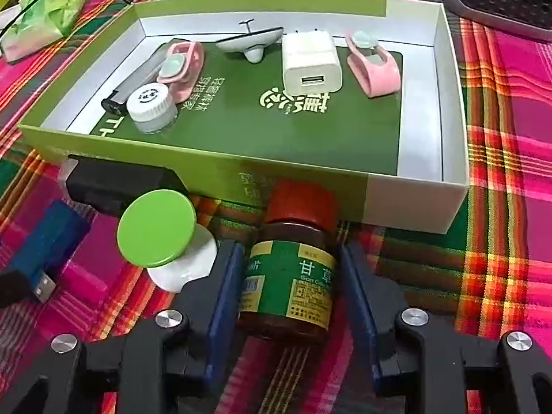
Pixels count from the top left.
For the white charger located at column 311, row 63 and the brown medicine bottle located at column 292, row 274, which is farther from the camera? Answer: The white charger.
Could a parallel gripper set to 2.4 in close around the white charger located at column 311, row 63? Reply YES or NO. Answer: YES
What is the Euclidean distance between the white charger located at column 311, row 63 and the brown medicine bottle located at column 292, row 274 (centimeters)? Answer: Looks like 12.1 cm.
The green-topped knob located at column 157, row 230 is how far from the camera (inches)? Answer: It's about 4.9 in away.
